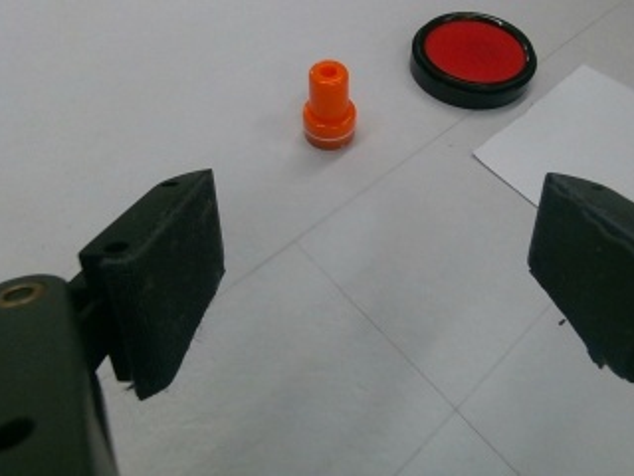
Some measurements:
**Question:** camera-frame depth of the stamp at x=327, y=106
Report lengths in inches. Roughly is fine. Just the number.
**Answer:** 8

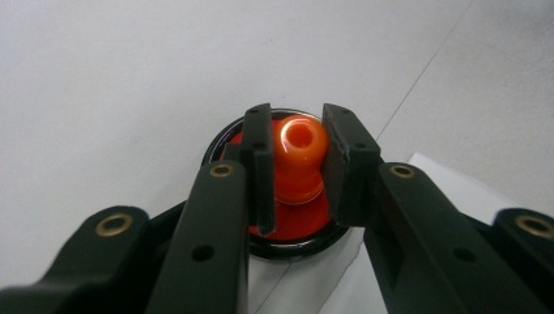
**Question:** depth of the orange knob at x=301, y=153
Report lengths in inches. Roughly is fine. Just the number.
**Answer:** 4

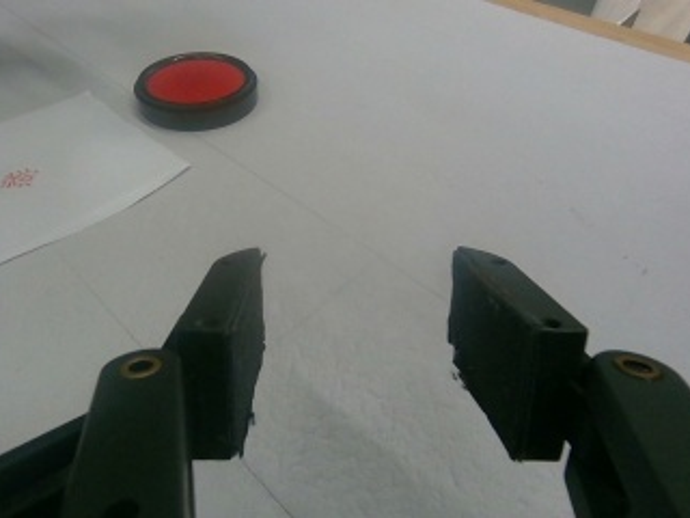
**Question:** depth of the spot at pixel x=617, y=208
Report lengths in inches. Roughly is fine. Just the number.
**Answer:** 9

